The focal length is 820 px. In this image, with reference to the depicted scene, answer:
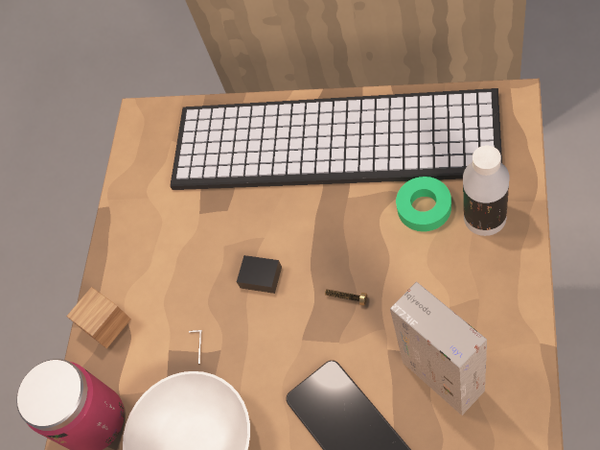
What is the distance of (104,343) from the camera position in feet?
3.285

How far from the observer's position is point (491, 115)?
104.9cm

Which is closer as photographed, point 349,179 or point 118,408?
point 118,408

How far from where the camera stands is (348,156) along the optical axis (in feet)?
3.466

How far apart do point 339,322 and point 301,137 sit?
0.265 metres

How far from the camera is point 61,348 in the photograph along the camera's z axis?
181.8 centimetres

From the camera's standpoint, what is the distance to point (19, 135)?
213.4cm

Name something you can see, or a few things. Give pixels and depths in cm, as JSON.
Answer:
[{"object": "box", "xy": [440, 347], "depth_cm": 75.9}, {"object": "block", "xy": [259, 273], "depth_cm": 99.8}, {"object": "bolt", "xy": [348, 296], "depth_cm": 97.3}, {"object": "cube", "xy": [99, 317], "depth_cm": 98.1}]

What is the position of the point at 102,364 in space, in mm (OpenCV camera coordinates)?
(-244, 171, 1003)

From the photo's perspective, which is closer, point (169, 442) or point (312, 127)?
point (169, 442)

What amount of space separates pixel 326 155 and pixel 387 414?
345 millimetres

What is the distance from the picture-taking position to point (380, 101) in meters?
1.088

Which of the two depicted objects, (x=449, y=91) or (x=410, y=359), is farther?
(x=449, y=91)

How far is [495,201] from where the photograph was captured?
0.915 metres

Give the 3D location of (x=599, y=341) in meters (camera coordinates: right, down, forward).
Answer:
(0.589, 0.228, 1.604)

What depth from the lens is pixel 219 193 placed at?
1.088m

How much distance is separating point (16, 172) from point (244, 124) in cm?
116.3

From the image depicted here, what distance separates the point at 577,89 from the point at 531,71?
0.380ft
